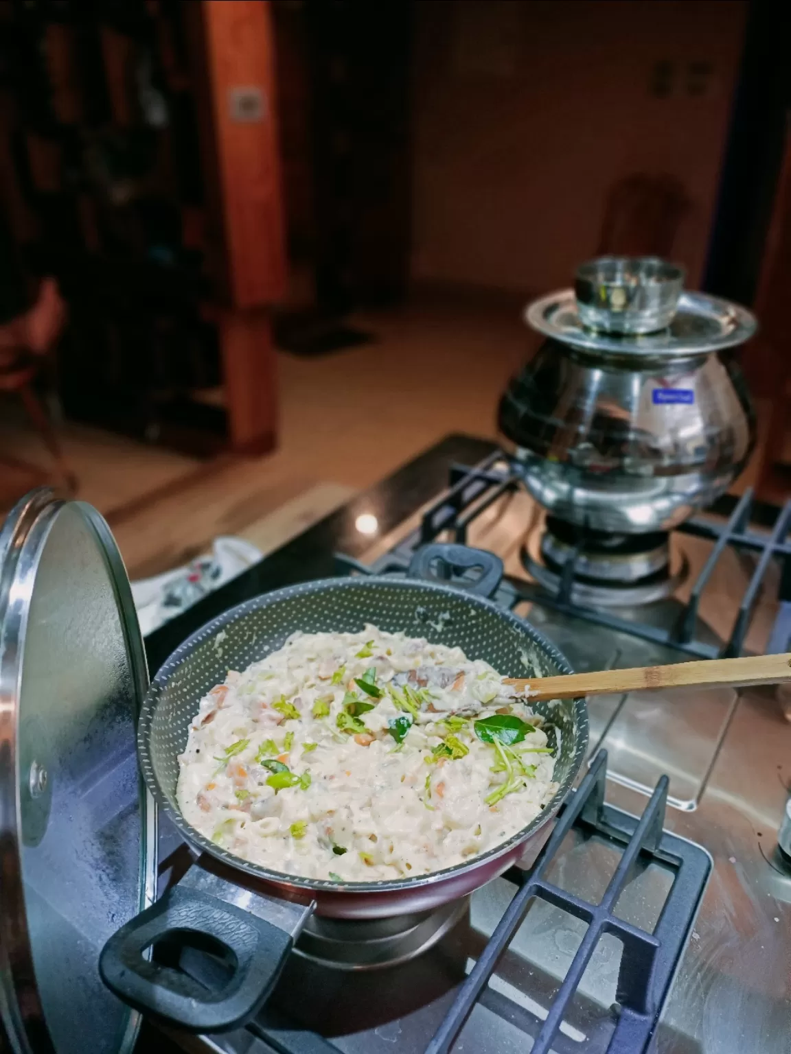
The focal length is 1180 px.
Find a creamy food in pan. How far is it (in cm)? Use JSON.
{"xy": [364, 759], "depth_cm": 79.6}
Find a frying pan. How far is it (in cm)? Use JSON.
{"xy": [281, 899], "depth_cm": 65.9}
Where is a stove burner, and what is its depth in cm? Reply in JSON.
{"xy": [377, 937], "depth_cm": 74.7}
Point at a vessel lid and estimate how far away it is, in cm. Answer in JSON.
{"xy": [674, 342], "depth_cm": 96.5}
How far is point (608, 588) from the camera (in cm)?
108.4
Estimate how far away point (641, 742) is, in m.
0.909
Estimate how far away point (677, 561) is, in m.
1.137
